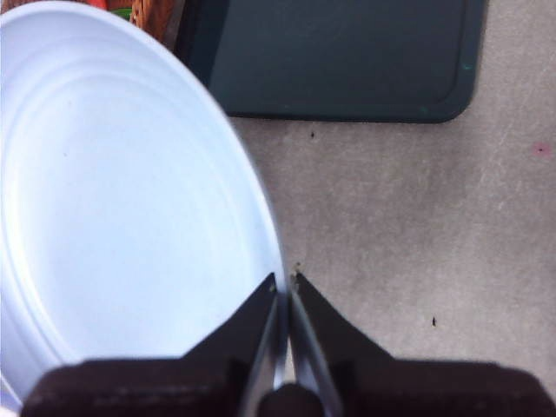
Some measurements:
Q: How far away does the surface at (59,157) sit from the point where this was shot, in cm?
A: 17 cm
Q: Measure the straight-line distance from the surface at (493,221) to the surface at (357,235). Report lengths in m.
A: 0.09 m
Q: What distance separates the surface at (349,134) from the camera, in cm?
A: 31 cm
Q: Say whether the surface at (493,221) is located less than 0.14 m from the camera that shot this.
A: no
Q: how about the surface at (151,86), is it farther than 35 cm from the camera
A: no
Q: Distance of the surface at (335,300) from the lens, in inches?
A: 11 in
